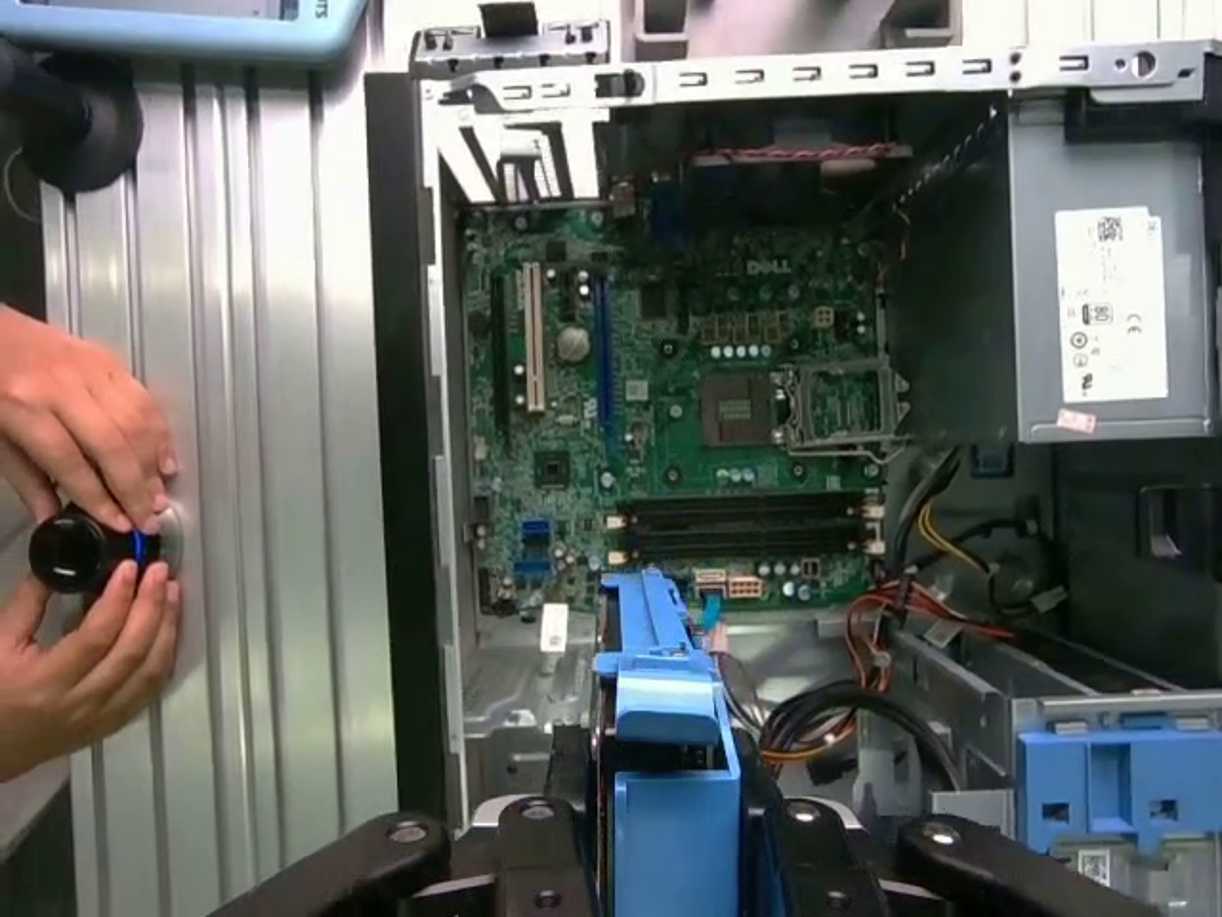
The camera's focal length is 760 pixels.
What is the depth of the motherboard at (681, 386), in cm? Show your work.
True size ≈ 20.5 cm
Edge pixels: (679, 244), (685, 593)
Size in the image = sqrt((685 - 679)^2 + (593 - 244)^2) = 349 px
Distance = focal length * true size / size in the image = 760 * 20.5 / 349 = 44.6 cm
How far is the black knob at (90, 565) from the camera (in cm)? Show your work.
True size ≈ 4.1 cm
Edge pixels: (81, 592), (104, 525)
Size in the image = sqrt((104 - 81)^2 + (592 - 525)^2) = 71 px
Distance = focal length * true size / size in the image = 760 * 4.1 / 71 = 43.9 cm
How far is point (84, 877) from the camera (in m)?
0.48
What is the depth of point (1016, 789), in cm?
30.5
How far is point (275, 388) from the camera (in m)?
0.47
